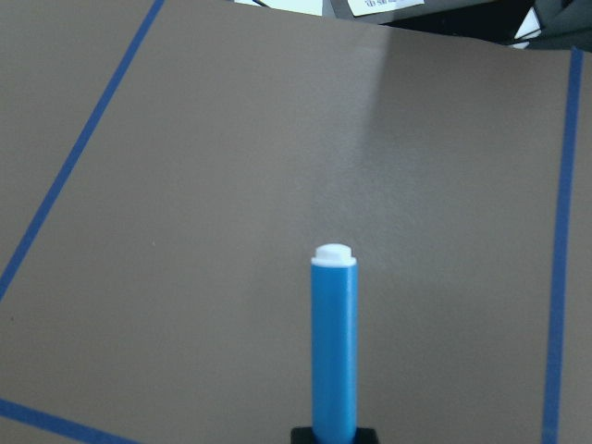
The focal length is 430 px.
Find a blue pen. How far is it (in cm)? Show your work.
Pixel: (334, 268)
Endpoints: (312, 344), (356, 344)
Size in the image = 356 - 312 = 44 px
Actual size ≈ 1.5 cm
Distance = focal length * actual size / size in the image = 430 * 1.5 / 44 = 14.7 cm
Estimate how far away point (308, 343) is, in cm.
30.6
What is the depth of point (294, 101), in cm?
39.1
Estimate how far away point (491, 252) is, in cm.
32.5
